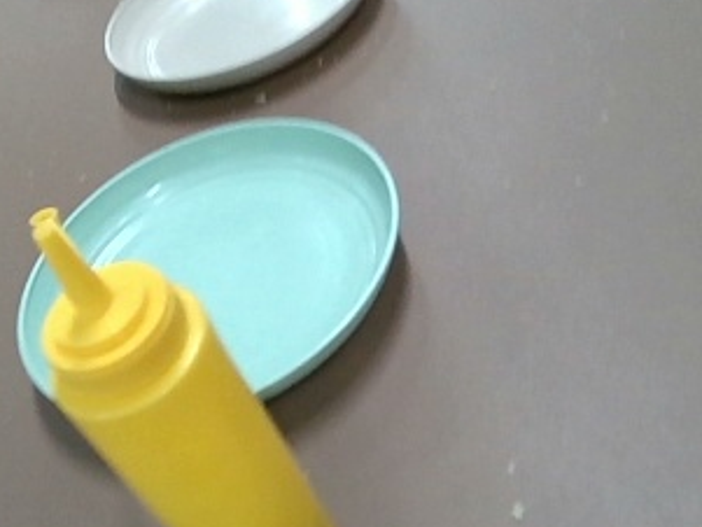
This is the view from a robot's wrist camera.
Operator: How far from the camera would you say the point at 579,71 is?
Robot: 49.3 centimetres.
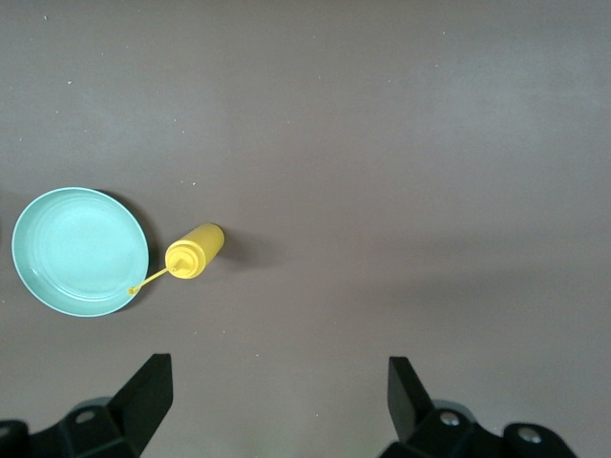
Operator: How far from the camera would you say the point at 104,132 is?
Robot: 53.9 centimetres.
